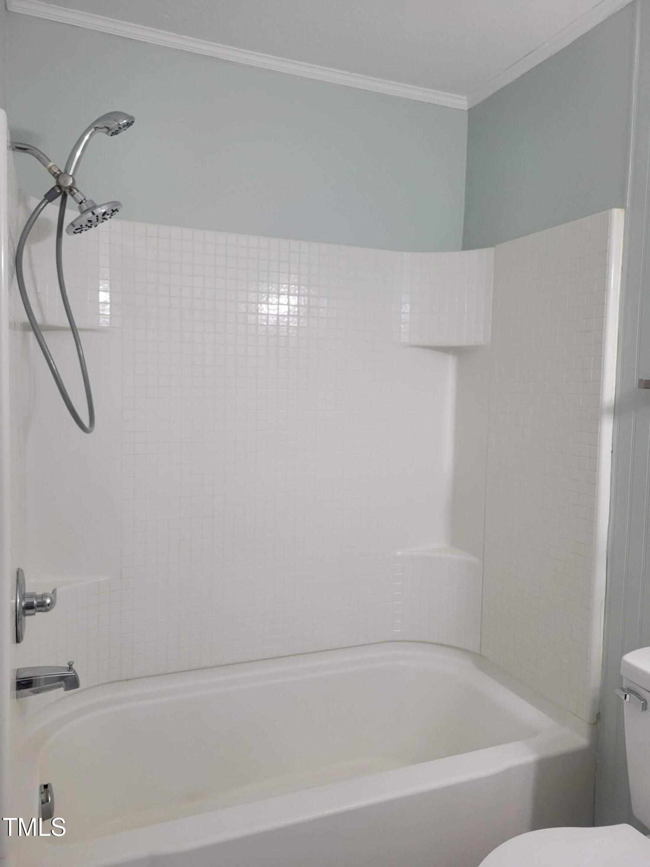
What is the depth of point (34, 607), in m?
1.510
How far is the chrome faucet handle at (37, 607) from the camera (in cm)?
155.4
